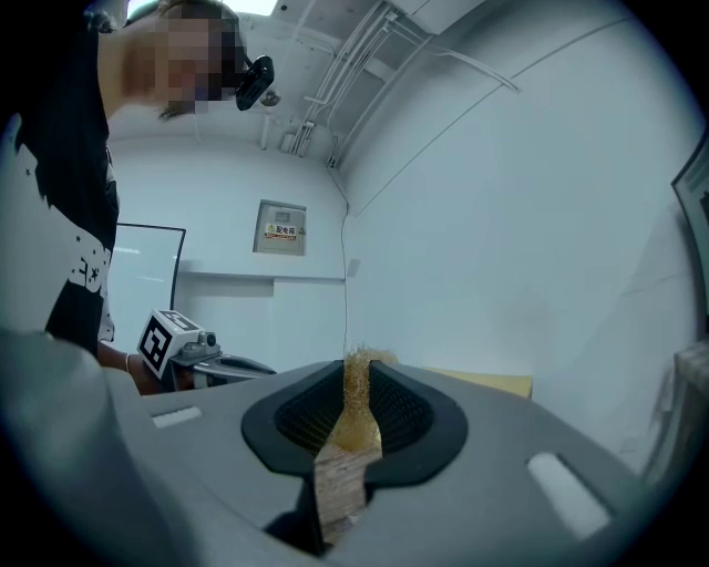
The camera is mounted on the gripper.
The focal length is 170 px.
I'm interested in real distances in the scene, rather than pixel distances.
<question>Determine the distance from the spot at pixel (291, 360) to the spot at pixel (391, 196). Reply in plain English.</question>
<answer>The Euclidean distance from the spot at pixel (291, 360) to the spot at pixel (391, 196) measures 1.53 m.</answer>
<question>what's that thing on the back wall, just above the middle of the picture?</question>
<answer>it's an electrical panel with a warning label on it.</answer>
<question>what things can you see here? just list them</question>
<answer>person, gripper jaws, brush, marker cube, electrical panel, whiteboard, pipes</answer>
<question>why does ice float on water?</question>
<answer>ice is less dense than liquid water because its molecules spread out as it freezes.</answer>
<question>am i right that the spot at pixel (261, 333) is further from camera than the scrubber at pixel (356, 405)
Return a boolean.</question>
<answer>true</answer>
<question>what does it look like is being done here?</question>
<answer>someone seems to be using a hand-held gripper to hold a brush with a wooden handle.</answer>
